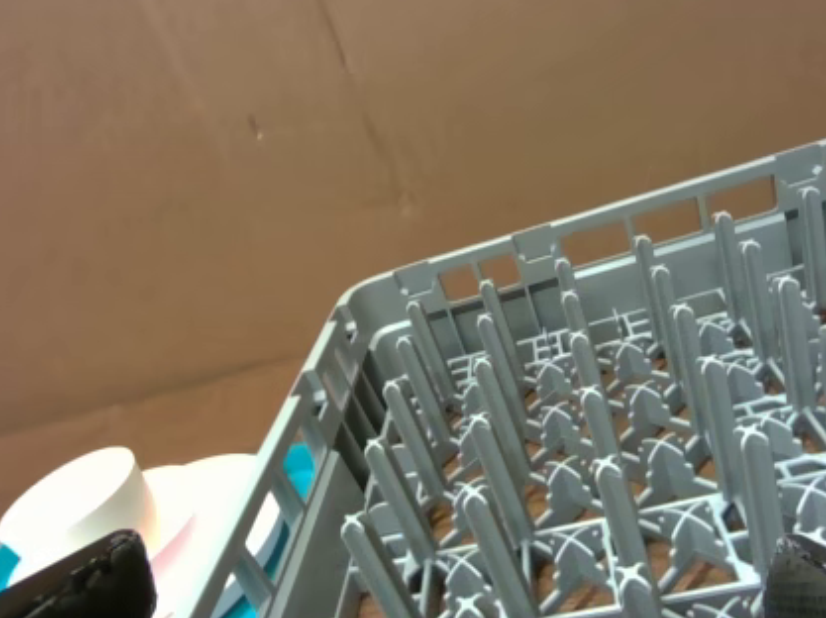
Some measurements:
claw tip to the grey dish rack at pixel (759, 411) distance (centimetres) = 31.0
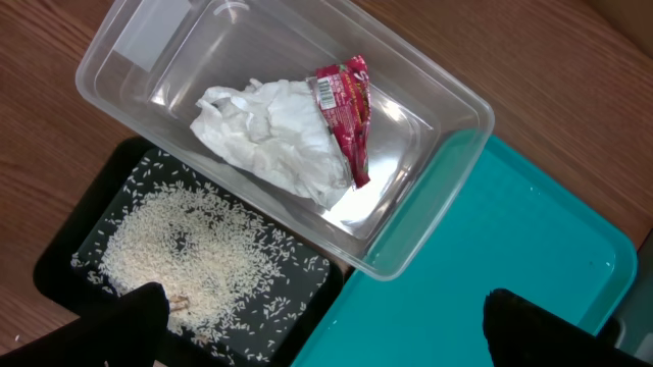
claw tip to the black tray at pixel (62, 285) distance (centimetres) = 39.5
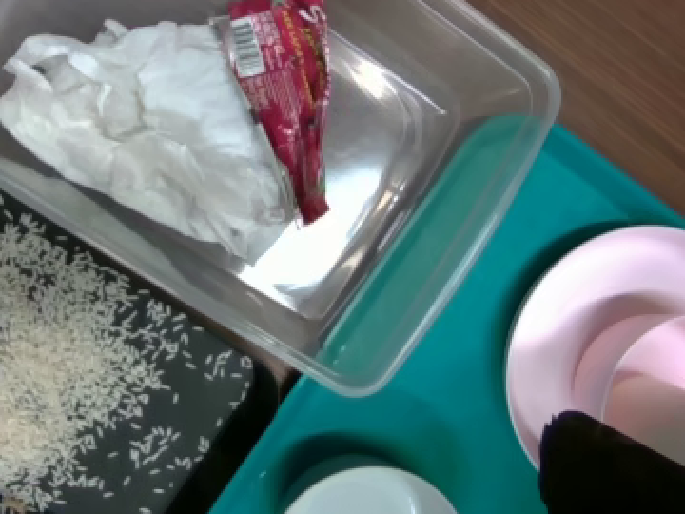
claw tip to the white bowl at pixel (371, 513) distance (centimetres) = 34.8
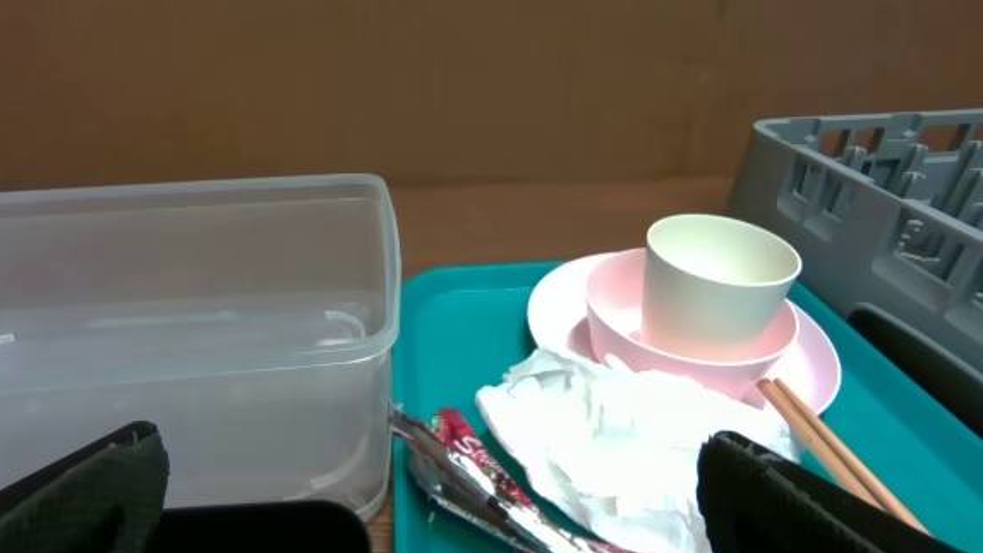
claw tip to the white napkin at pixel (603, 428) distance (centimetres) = 18.8
